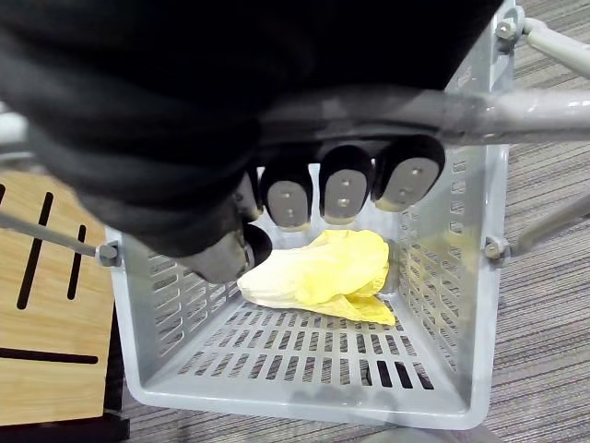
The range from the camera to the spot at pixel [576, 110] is 7 cm.
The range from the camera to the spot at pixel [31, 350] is 57 cm.
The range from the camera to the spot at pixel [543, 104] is 7 cm.
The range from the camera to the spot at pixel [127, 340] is 22 cm.
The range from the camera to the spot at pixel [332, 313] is 33 cm.
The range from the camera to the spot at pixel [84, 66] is 4 cm.
